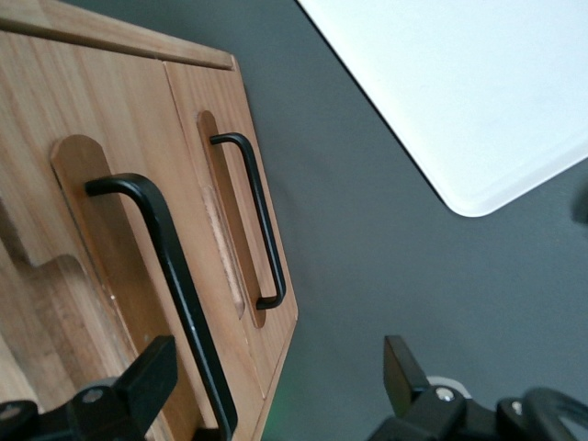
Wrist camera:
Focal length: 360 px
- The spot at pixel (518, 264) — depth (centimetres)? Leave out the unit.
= 41.0
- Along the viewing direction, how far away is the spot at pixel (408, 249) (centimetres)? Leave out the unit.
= 43.0
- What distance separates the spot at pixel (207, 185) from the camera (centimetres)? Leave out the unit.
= 28.6
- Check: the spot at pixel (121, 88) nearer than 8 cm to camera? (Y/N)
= N
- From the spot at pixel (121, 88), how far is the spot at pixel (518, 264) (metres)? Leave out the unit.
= 0.433
